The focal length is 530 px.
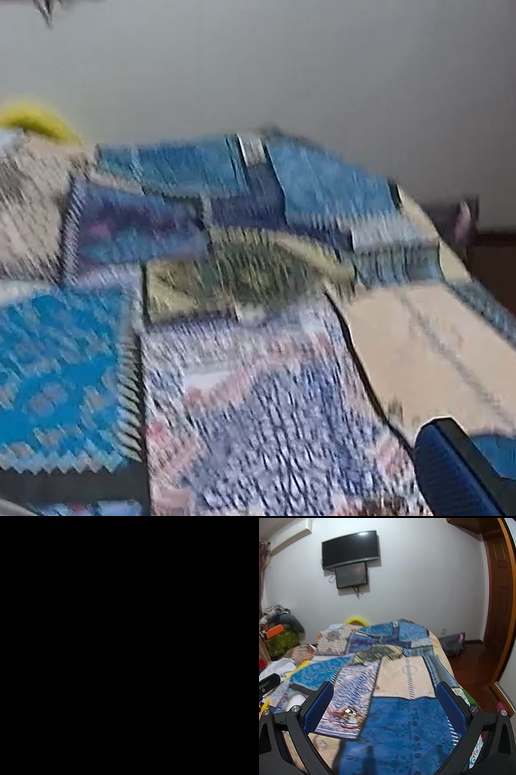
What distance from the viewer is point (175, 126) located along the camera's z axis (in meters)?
1.561

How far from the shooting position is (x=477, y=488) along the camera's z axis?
86 millimetres

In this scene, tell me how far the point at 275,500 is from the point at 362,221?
59.3cm

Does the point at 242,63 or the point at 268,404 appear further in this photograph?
the point at 242,63

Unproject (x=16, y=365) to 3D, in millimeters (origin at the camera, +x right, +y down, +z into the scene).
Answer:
(-184, 82, 367)

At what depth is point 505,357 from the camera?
0.422 m

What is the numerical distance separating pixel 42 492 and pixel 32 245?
40.0 centimetres

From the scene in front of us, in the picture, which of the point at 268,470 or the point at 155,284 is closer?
the point at 268,470

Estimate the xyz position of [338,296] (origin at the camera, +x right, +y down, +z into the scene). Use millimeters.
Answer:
(73, 34, 477)

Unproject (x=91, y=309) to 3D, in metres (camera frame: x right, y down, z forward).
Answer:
(-0.161, 0.049, 0.493)

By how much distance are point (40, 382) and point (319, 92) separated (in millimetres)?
1485

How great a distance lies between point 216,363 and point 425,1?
1.659m

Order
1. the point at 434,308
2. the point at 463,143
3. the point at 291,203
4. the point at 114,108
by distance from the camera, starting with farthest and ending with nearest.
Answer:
the point at 463,143
the point at 114,108
the point at 291,203
the point at 434,308

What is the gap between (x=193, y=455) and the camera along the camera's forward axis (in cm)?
31.6

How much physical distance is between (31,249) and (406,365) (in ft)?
1.505

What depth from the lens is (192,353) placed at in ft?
1.347

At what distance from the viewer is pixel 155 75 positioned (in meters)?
1.463

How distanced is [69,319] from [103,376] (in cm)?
11.3

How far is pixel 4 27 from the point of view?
4.095 feet

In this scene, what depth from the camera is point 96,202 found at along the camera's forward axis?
0.713 meters

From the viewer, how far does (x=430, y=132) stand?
6.111ft

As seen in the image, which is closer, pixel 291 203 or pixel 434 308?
pixel 434 308

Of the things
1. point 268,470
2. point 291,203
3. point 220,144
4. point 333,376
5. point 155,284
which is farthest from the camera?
point 220,144
